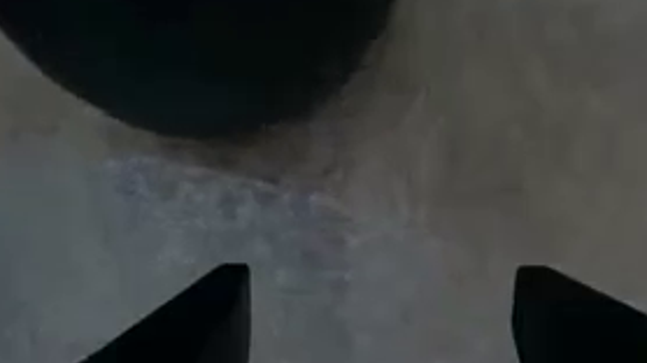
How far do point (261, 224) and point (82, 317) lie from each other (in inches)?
2.23

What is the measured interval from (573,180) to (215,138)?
10.1 cm

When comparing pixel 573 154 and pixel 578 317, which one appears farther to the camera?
pixel 573 154

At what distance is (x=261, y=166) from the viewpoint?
0.216 meters

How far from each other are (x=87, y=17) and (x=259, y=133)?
0.075 metres

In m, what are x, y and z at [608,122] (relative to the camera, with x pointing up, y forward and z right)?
(0.016, 0.201, 0.076)

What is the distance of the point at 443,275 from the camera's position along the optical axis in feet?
0.640

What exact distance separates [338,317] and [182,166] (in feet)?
0.212

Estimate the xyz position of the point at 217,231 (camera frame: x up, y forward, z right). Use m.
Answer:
(-0.014, 0.211, -0.030)

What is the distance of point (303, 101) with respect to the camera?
0.660ft

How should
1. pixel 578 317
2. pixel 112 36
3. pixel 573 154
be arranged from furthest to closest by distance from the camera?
pixel 573 154, pixel 112 36, pixel 578 317

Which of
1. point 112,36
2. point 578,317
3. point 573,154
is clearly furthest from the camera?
point 573,154

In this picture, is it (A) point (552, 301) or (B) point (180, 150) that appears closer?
(A) point (552, 301)

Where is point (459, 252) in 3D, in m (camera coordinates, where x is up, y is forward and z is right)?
(-0.018, 0.197, 0.035)

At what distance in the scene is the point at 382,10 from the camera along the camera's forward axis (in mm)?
199

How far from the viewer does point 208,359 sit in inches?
3.13

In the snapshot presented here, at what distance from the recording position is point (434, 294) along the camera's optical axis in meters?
0.194

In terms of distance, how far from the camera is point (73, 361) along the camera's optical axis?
0.206 meters

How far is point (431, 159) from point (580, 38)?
5.4 centimetres

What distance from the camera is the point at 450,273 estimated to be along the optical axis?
195 millimetres

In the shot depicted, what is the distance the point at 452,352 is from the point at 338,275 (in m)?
0.035

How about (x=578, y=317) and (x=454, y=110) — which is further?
(x=454, y=110)

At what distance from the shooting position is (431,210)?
7.93 inches
